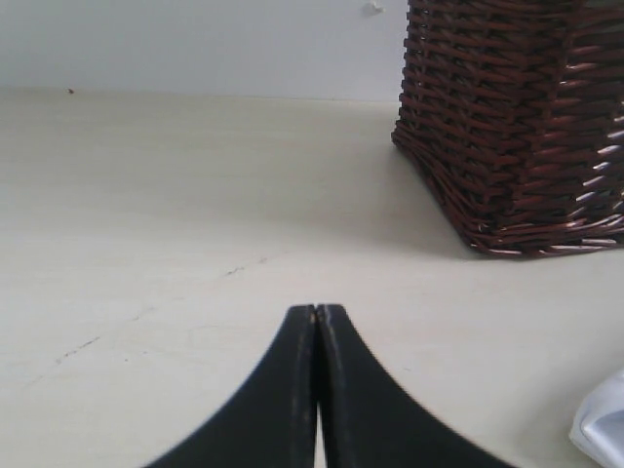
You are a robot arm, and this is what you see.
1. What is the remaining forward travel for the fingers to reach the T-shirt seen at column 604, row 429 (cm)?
12
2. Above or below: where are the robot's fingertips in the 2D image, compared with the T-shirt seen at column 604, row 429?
above
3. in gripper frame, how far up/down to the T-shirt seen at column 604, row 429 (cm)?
down by 15
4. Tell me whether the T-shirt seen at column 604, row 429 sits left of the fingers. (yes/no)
no
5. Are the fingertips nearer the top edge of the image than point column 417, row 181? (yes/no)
no
